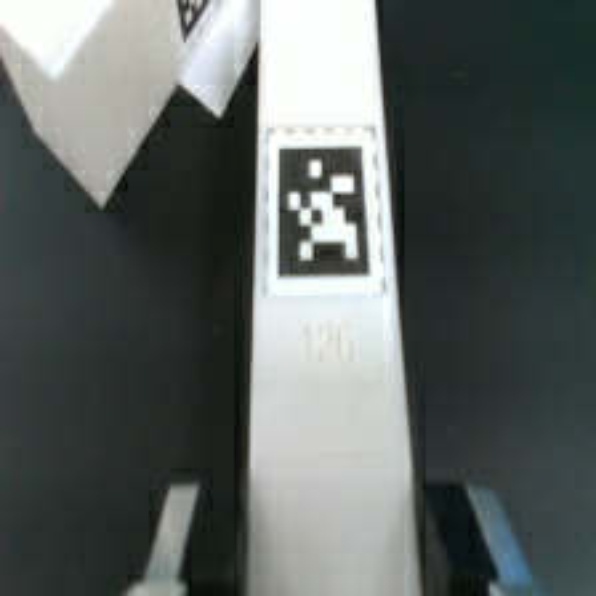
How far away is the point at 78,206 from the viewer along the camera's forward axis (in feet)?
0.434

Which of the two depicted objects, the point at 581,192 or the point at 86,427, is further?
the point at 581,192

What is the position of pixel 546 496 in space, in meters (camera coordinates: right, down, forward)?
(0.067, 0.031, 0.115)

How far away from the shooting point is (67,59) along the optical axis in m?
0.107

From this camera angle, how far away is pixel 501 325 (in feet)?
0.420

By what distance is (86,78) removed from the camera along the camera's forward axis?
0.371 feet

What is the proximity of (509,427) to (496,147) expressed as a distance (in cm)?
5.7

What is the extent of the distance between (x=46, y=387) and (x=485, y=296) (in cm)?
12.9

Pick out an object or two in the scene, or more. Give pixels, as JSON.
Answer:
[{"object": "tagged white leg", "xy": [331, 373]}]

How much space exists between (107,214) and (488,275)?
0.394 feet

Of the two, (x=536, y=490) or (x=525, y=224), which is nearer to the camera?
(x=536, y=490)

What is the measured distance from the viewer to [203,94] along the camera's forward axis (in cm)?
14.7

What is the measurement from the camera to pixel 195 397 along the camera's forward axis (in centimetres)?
11.7

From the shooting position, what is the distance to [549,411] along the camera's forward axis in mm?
121

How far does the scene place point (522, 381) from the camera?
12.3 cm

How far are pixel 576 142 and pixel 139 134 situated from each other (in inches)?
5.91

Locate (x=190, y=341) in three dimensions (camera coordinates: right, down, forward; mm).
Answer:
(-32, 8, 122)
